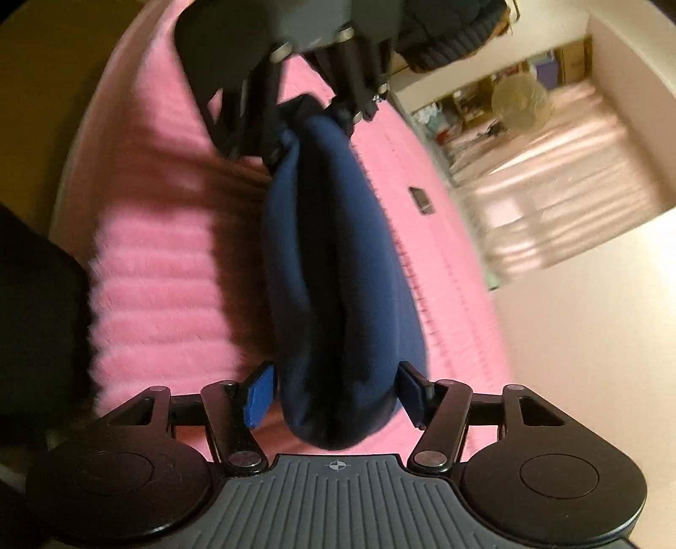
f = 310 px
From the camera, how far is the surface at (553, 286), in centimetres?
Roughly 115.3 cm from the viewpoint.
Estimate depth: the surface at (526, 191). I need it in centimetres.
It's 180.9 cm away.
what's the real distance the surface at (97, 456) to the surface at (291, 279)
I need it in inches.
Roughly 4.0 in in a straight line.
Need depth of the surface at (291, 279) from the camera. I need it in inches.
Looks like 5.2 in.
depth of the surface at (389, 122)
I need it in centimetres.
Estimated at 86.6 cm.
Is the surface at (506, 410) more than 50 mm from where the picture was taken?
Yes.
